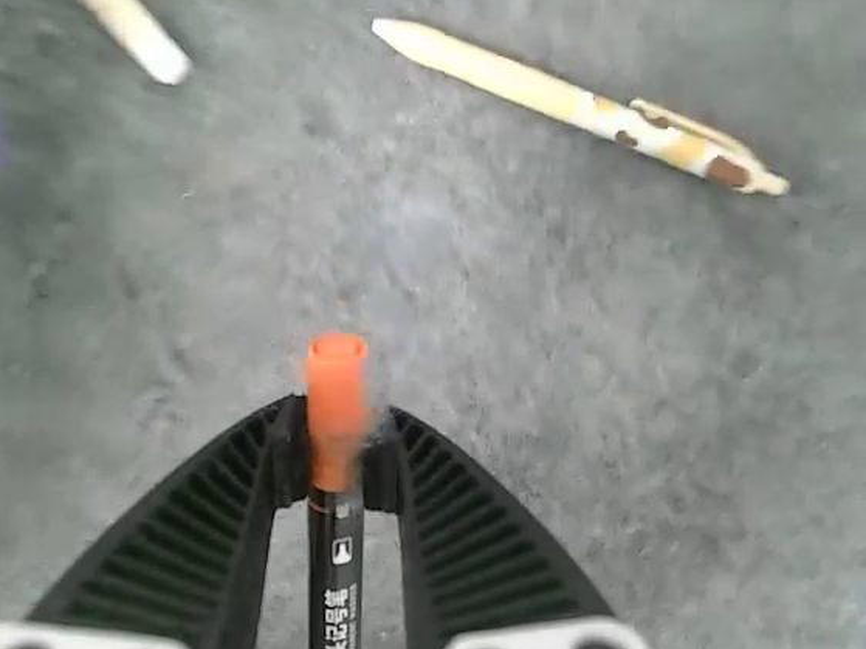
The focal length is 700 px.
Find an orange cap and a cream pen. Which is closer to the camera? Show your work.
Orange cap: at (338, 386), depth: about 12.0 cm
Cream pen: at (573, 99), depth: about 22.3 cm
Compare the depths: 12.0 < 22.3
Closer: orange cap
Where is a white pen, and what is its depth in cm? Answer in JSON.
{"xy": [107, 2], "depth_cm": 21.5}
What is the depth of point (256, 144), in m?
0.230
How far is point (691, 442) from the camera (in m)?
0.258
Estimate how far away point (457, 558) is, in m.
0.093
